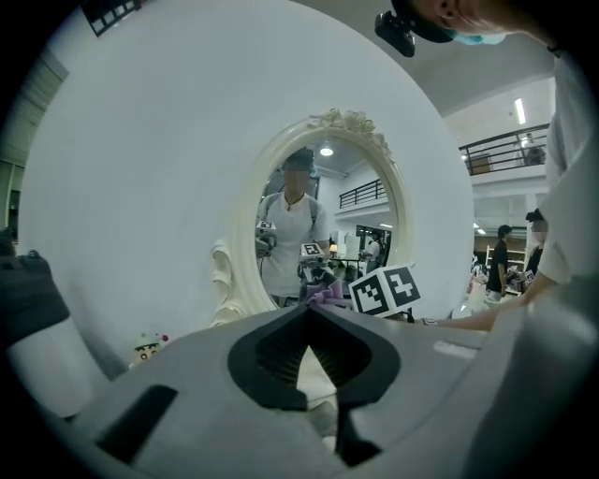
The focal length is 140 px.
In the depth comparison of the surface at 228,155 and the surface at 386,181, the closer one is the surface at 228,155.
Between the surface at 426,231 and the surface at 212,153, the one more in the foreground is the surface at 212,153.
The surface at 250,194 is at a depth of 27.9 centimetres.
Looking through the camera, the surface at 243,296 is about 27.8 centimetres away.
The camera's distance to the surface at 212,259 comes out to 26.3 centimetres.
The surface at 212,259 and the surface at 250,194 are 15.8 centimetres apart.
